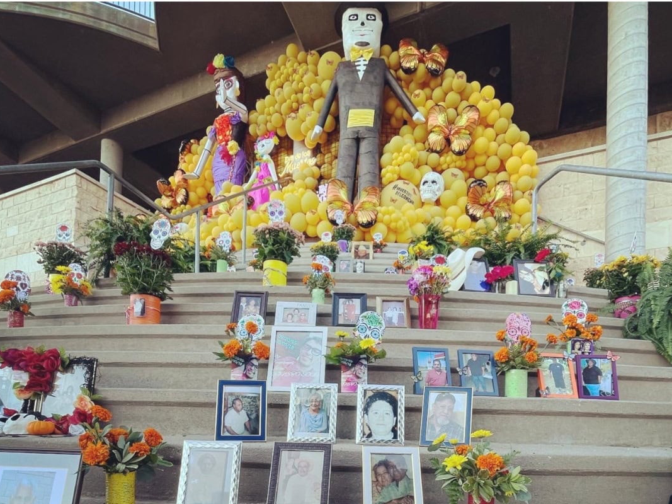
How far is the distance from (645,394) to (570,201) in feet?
18.5

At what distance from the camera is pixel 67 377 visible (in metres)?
3.14

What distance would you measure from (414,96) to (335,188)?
2.31m

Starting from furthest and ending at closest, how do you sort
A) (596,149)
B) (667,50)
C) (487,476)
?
1. (667,50)
2. (596,149)
3. (487,476)

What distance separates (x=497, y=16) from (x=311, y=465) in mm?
9092

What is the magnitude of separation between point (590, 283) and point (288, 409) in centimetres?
389

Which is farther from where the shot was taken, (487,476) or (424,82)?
(424,82)

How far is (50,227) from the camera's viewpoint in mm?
7693

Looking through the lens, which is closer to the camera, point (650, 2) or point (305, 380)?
point (305, 380)

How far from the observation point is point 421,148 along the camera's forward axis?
968cm

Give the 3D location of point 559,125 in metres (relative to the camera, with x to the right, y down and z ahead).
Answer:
(4.67, -2.64, 12.55)

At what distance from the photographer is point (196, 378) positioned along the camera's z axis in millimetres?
3440

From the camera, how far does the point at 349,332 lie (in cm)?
391

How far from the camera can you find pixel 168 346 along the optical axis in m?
3.87

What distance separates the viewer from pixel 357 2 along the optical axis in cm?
964

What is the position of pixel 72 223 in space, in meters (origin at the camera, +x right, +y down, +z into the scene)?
(-3.28, -0.36, 7.50)

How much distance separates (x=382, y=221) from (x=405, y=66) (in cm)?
290

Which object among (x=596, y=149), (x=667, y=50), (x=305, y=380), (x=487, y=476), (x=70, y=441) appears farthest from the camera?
(x=667, y=50)

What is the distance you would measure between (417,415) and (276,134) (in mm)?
8633

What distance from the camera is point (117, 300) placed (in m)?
5.01

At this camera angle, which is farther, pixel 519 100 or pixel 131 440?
pixel 519 100

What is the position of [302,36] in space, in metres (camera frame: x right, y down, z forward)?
(-0.58, -3.78, 10.56)

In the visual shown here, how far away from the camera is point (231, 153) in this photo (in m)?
10.9
